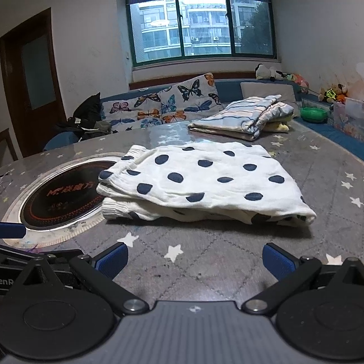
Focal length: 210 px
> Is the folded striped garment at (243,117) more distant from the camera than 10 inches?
yes
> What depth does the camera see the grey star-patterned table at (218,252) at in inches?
7.8 inches
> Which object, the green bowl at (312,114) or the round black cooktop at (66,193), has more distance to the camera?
the green bowl
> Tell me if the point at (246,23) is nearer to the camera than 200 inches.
yes
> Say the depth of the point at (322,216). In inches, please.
8.4 inches
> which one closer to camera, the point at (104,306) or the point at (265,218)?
the point at (104,306)
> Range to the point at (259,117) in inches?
17.7 inches
